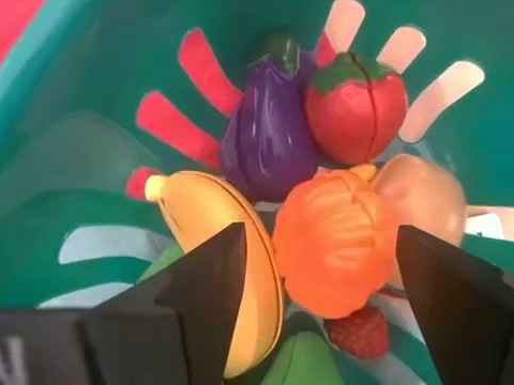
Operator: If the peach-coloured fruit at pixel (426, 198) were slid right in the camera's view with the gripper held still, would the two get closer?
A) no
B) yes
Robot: A
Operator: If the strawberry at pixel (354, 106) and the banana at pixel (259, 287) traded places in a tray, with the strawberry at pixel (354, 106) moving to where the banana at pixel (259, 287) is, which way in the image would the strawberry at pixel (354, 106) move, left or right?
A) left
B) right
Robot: A
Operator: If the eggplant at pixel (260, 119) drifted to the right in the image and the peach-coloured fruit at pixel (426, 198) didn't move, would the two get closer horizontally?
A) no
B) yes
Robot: B
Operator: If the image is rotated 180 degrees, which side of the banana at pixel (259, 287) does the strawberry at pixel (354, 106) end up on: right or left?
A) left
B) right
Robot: A
